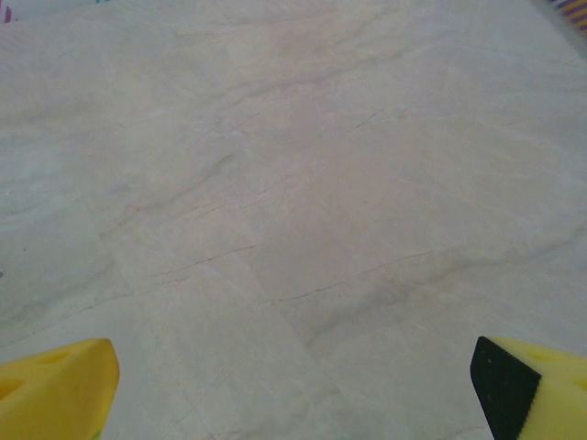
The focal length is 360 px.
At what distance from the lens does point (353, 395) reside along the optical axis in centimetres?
15.2

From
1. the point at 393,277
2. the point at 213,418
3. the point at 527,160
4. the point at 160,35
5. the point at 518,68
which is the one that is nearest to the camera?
the point at 213,418

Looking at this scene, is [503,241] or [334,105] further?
[334,105]

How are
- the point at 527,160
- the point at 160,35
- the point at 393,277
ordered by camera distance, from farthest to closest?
1. the point at 160,35
2. the point at 527,160
3. the point at 393,277

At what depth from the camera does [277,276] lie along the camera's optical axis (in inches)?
7.28

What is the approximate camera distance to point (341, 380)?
0.511 ft

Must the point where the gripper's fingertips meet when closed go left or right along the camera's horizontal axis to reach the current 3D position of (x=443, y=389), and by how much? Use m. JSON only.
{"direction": "right", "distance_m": 0.063}

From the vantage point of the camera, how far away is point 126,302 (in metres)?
0.189

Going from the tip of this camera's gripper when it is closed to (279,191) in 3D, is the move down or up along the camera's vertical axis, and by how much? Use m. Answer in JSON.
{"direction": "up", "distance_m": 0.053}

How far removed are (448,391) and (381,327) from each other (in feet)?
0.120

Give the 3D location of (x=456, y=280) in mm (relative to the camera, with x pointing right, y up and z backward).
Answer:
(80, -28, -172)

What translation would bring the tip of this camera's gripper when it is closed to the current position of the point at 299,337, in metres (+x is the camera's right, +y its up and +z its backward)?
(0.003, -0.019, -0.075)

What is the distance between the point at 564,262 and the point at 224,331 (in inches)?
6.52

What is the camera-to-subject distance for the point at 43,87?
11.88 inches

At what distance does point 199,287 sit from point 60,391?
11.5 centimetres

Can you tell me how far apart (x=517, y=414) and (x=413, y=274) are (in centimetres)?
10.2

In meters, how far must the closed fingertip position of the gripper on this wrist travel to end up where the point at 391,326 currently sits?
0.086

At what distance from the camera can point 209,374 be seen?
0.165m

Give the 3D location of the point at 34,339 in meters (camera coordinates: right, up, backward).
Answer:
(-0.132, -0.061, -0.185)

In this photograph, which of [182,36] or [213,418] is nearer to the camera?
[213,418]

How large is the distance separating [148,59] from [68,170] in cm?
12.2

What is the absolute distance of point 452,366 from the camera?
15.3 cm

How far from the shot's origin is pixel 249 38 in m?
0.298

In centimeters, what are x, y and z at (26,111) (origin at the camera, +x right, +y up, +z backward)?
(-21.2, 8.8, -28.7)

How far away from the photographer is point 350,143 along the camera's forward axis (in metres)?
0.224

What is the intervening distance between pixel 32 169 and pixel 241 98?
0.155m

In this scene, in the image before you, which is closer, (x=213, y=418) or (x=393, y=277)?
(x=213, y=418)
